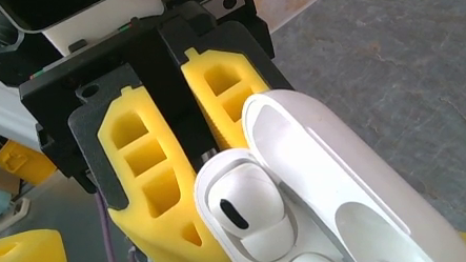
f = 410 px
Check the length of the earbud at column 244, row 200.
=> 0.021 metres
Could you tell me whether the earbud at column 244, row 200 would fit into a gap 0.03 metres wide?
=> yes
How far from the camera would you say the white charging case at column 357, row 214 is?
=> 0.078 metres
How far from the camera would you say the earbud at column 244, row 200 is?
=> 0.086 metres
